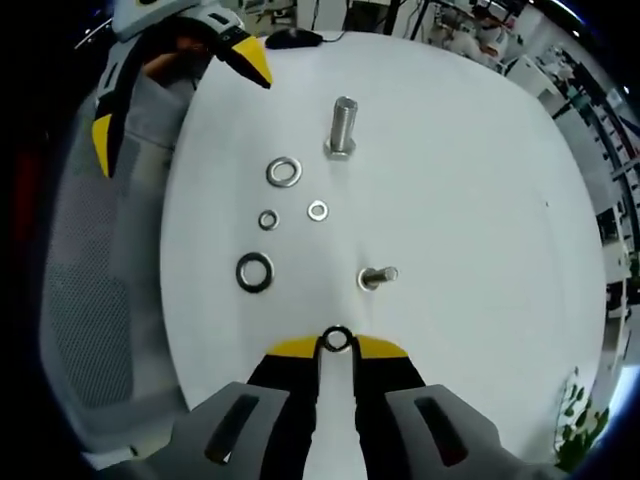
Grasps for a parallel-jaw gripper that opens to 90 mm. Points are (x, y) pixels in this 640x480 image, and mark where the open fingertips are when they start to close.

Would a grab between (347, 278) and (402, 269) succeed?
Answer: Yes

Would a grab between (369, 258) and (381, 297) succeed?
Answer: Yes

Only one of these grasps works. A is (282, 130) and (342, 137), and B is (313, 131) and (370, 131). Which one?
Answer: B

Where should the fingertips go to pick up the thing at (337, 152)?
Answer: [[310, 130], [371, 127]]

